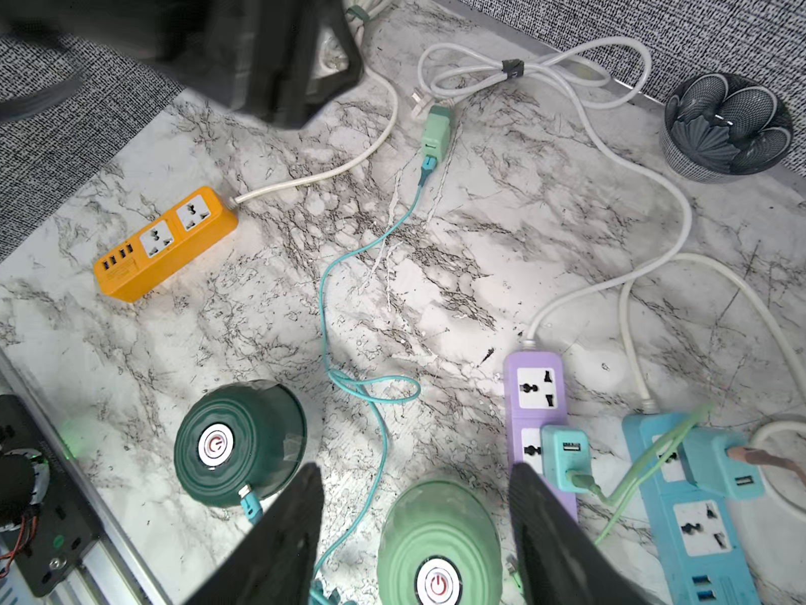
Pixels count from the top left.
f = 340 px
### how far is the purple strip seen at (533,398) off the gripper centerline, left or right? Use cm. Use a full sentence.
The sideways correction needed to align the end effector with the purple strip seen at (533,398) is 10.6cm right.

### how far is the blue strip seen at (687,512) off the gripper centerline, left or right? Use cm. Use a full sentence.
The sideways correction needed to align the end effector with the blue strip seen at (687,512) is 21.9cm right.

### how far is the orange power strip seen at (165,244) off the gripper centerline, left or right? Use cm. Use a full sentence.
The sideways correction needed to align the end effector with the orange power strip seen at (165,244) is 29.6cm left.

### In the direction the gripper is pointing, how far off is the purple strip seen at (533,398)? Use cm. Use a full sentence.
The forward offset of the purple strip seen at (533,398) from the gripper's fingertips along the gripper's axis is 17.6cm.

### Along the gripper's axis, how far is the orange power strip seen at (165,244) ahead of the jaws? Use cm. Use a full sentence.
In the gripper's forward direction, the gap from the tips to the orange power strip seen at (165,244) measures 31.2cm.

